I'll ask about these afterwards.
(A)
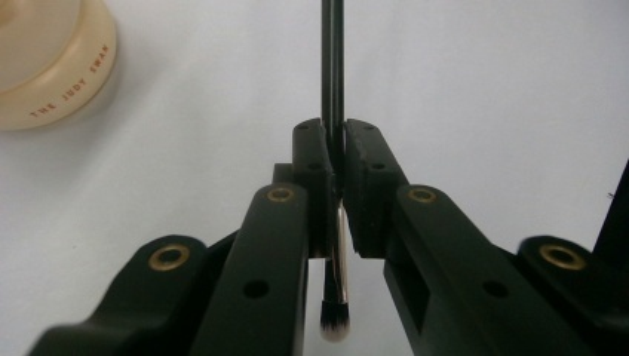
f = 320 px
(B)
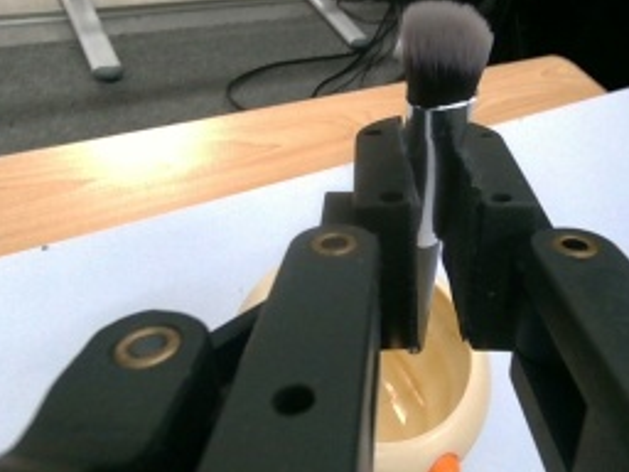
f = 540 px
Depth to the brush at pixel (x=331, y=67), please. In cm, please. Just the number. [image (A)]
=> 11.2
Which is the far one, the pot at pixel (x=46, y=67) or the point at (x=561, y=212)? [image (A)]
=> point at (x=561, y=212)
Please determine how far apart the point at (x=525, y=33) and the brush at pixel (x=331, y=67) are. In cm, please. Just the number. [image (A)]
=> 18.5
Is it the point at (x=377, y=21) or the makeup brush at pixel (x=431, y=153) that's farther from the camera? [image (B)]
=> point at (x=377, y=21)
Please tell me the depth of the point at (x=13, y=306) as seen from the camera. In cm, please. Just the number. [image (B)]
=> 29.1
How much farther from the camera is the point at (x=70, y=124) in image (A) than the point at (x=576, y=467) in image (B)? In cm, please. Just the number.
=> 12.3
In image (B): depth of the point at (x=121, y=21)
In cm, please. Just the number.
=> 154.5
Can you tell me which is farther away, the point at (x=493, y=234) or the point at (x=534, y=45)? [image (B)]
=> point at (x=534, y=45)
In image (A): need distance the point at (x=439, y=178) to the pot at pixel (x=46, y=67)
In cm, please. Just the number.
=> 21.1
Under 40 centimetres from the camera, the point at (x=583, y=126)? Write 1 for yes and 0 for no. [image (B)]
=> 0
